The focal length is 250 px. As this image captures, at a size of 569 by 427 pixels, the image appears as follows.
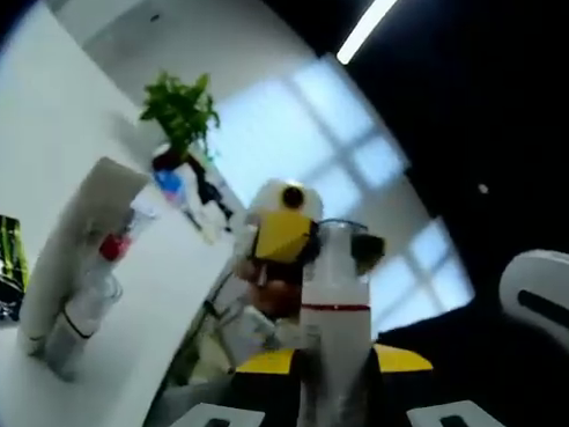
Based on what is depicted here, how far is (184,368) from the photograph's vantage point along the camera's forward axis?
1.134 meters

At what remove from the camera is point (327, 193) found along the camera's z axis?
2400 mm

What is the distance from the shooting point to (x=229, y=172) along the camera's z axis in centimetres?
220.4

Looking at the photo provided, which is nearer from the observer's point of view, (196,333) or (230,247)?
(230,247)

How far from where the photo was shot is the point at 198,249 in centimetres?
77.0

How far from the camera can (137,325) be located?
26.4cm

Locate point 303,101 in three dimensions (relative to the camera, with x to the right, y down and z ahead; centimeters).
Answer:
(15.3, -114.8, 232.4)

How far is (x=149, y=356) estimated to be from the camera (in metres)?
0.238

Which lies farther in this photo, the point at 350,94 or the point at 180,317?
the point at 350,94

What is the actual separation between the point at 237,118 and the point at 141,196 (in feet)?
5.943

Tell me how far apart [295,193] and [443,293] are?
3494mm

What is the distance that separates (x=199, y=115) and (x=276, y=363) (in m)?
0.956

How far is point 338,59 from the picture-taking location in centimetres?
238.4

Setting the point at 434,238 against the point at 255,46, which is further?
the point at 434,238

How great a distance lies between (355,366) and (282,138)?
2343mm

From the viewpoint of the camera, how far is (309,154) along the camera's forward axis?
235.0cm

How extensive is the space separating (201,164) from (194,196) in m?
0.178

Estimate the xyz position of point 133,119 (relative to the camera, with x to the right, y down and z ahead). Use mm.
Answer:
(-754, -472, 976)

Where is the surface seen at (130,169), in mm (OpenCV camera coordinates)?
(-82, -25, 109)

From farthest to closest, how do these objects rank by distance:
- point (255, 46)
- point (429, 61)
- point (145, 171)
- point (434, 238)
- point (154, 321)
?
point (434, 238), point (255, 46), point (429, 61), point (145, 171), point (154, 321)

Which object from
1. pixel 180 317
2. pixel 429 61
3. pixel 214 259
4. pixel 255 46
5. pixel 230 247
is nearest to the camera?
pixel 180 317

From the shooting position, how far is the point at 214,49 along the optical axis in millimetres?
2104

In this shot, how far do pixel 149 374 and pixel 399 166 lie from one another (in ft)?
9.425
